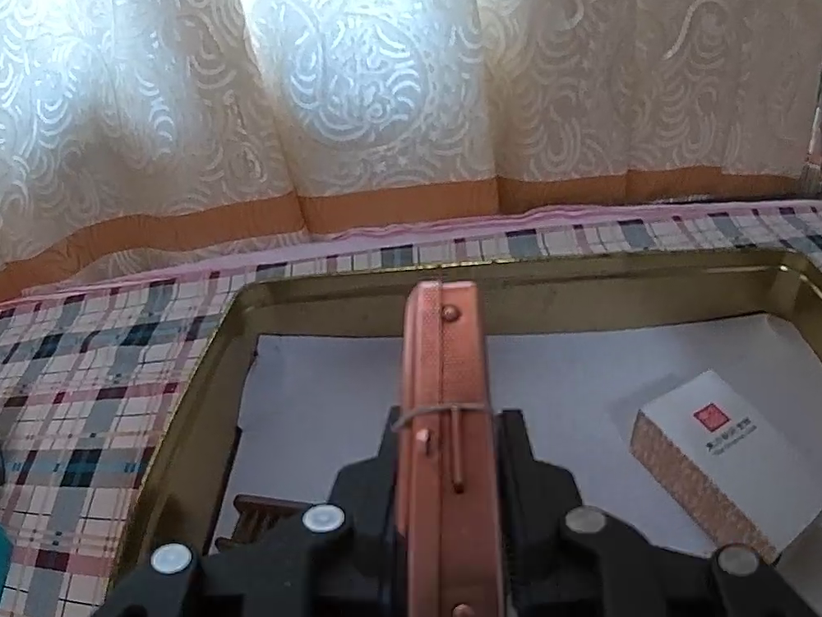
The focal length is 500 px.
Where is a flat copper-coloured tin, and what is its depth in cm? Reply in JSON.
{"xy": [446, 460], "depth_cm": 8.2}
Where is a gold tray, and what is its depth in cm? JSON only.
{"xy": [200, 394], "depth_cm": 17.2}
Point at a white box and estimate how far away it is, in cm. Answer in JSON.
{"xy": [734, 476], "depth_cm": 14.1}
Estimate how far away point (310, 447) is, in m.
0.195
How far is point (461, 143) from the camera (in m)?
0.335
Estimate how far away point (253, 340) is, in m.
0.225
